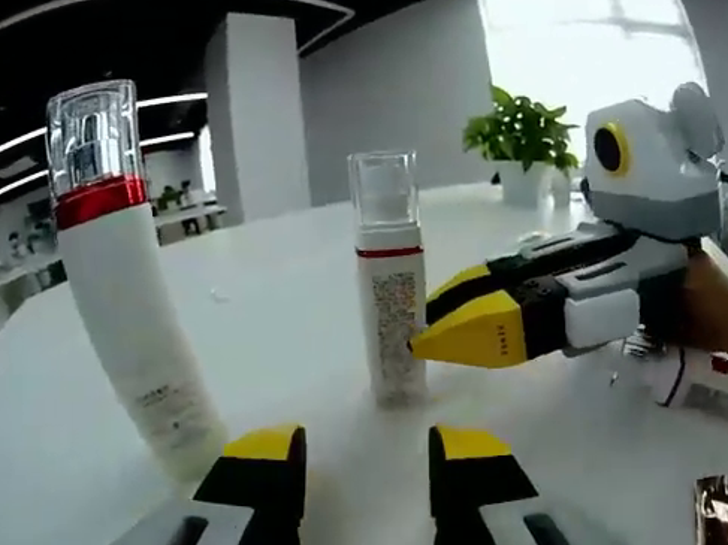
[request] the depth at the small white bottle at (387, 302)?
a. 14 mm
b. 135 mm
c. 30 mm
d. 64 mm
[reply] b.
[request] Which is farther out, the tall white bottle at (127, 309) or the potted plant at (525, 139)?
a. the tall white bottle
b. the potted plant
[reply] b.
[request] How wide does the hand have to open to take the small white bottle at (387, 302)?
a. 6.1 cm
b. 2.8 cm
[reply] b.
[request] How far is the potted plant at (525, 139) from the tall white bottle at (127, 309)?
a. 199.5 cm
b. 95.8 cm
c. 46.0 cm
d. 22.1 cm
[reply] b.
